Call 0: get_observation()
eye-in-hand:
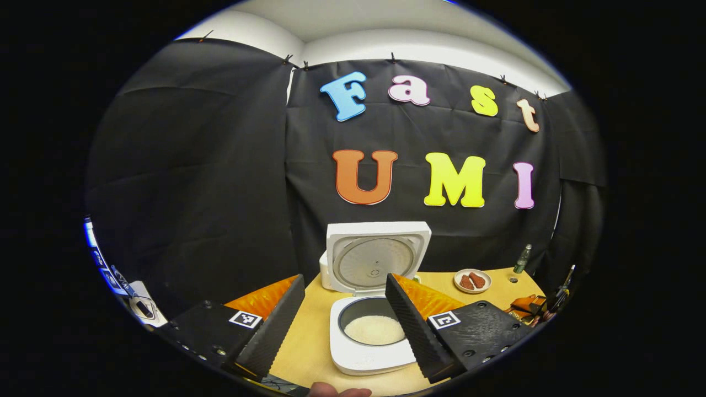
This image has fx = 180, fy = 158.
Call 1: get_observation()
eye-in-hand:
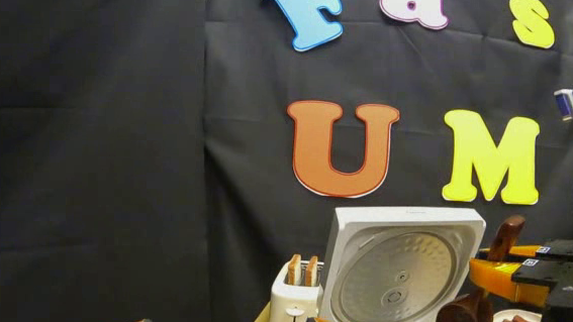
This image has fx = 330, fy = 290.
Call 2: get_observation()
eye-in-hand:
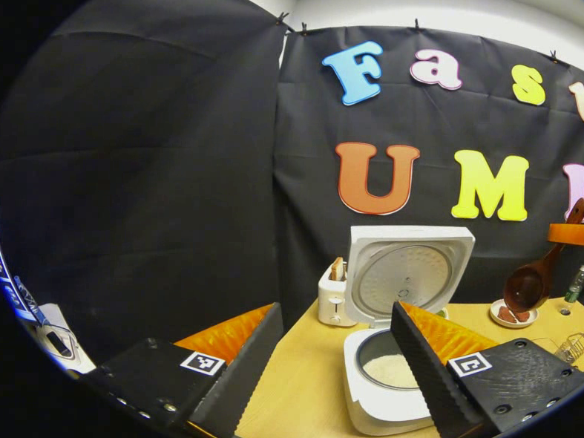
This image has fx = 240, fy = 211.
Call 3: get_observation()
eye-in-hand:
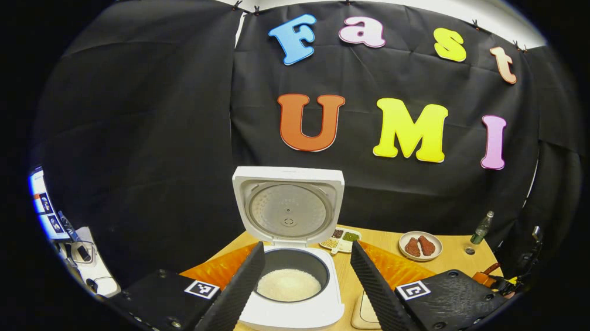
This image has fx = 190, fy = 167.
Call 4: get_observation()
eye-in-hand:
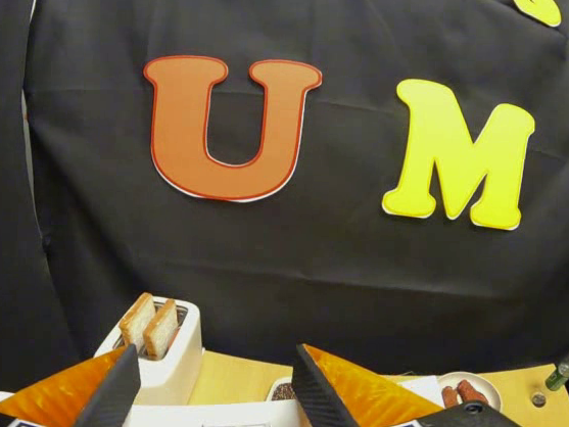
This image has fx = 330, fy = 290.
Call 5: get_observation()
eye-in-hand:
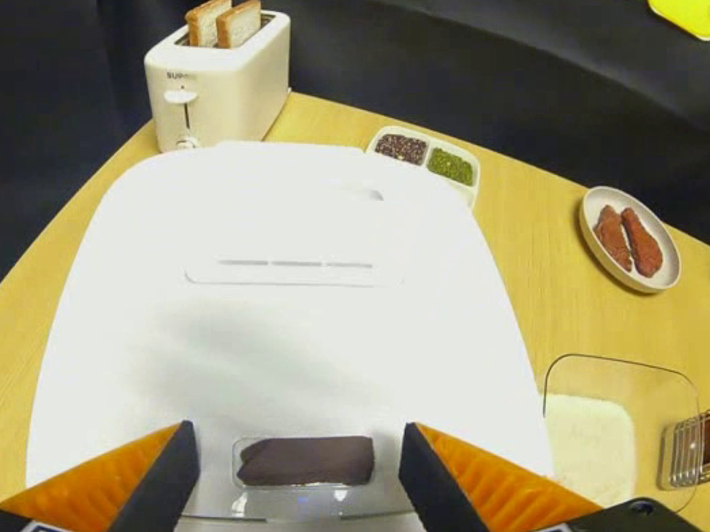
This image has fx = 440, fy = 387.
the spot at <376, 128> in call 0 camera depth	77.8cm
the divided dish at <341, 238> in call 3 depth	65.5cm
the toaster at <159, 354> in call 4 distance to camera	38.6cm
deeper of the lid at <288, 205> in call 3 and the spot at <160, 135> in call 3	the spot at <160, 135> in call 3
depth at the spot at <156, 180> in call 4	56.5cm
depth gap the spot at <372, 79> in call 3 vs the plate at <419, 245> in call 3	12.5cm
